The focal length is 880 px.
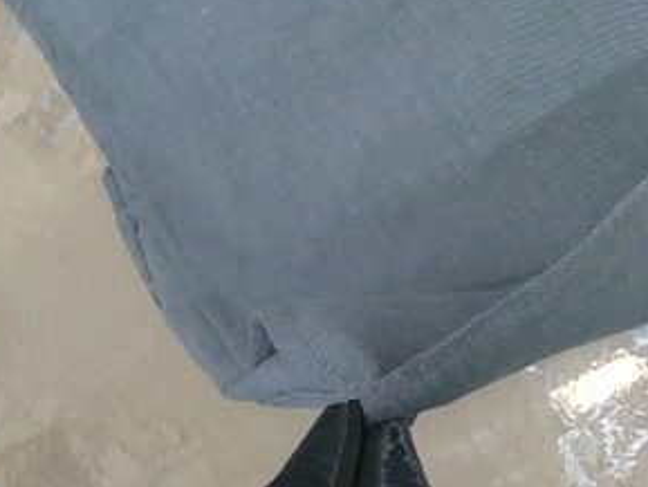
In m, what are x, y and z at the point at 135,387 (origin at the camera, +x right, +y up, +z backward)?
(-0.070, -0.054, -0.334)

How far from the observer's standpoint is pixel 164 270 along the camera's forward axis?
31.7cm

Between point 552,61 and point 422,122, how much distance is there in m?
0.043

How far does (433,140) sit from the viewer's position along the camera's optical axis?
0.876 ft

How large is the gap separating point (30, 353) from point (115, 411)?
0.042 metres

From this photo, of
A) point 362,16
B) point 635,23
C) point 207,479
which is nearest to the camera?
point 635,23

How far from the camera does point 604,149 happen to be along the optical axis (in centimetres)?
25.2

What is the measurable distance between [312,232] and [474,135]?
0.062m

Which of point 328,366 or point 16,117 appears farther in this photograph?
point 16,117

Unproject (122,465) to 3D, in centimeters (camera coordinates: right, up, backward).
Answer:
(-7.7, -8.6, -34.2)

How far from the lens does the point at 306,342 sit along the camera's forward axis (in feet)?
0.911

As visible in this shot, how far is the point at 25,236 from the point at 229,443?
4.31 inches

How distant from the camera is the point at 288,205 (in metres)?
0.290

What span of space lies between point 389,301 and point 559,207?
62 millimetres

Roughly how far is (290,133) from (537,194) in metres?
0.082

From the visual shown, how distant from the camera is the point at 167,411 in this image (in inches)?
13.03

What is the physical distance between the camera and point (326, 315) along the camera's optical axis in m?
0.283

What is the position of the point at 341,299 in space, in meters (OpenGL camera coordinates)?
(0.006, -0.019, -0.289)

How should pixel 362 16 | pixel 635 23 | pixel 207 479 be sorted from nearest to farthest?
pixel 635 23, pixel 362 16, pixel 207 479

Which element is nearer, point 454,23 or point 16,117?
point 454,23

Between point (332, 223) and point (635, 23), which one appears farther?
point (332, 223)

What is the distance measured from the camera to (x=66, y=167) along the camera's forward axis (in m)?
0.330

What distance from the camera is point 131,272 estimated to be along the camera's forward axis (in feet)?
1.072
